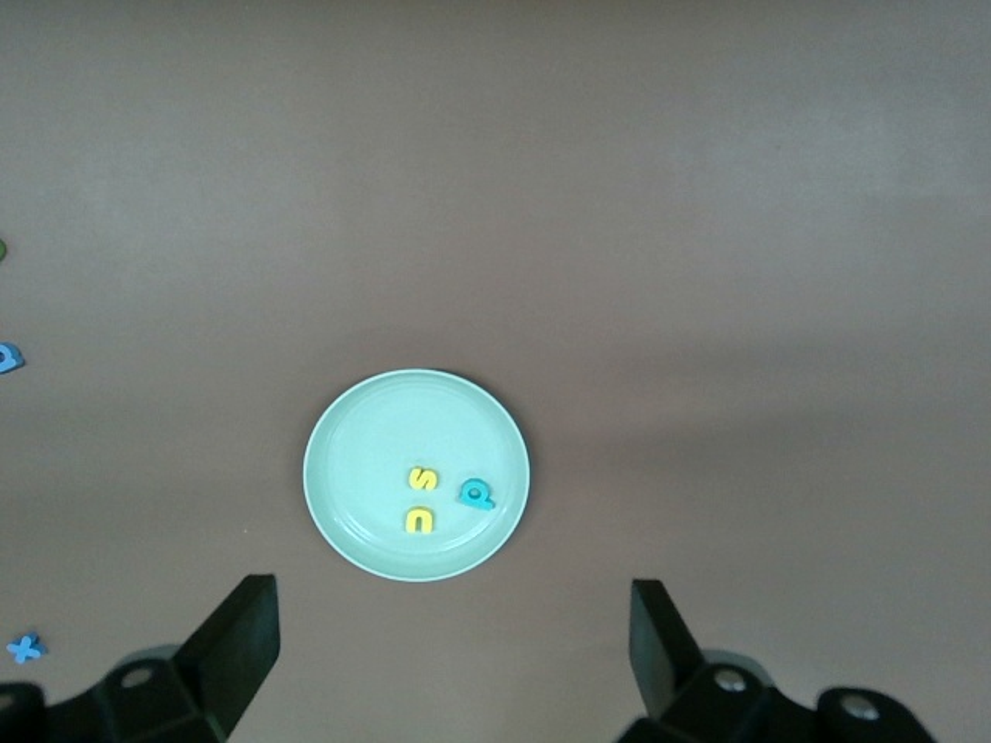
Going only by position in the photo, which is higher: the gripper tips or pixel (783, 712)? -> The gripper tips
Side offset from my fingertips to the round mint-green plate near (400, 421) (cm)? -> Left by 7.4cm
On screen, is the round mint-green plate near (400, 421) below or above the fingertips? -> Above
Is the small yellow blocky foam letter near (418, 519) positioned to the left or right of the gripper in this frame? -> Left
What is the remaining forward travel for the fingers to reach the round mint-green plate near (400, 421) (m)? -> 0.373m
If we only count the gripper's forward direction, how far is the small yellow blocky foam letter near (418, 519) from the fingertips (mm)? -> 379mm
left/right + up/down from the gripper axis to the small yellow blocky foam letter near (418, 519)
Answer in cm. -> Left by 6.0cm, then down by 11.9cm
